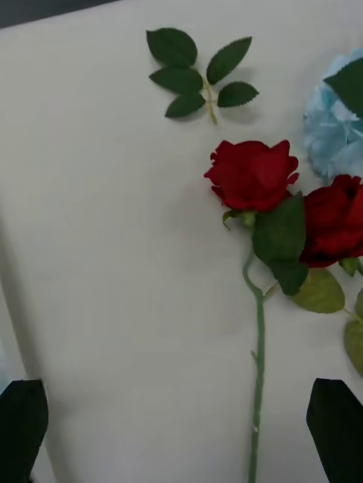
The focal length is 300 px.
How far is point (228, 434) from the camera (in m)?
0.259
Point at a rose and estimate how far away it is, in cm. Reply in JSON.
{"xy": [252, 174], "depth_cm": 25.1}
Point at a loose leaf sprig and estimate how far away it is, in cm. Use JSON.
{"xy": [196, 73], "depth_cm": 32.9}
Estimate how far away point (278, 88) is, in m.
0.345
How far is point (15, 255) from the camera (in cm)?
27.9
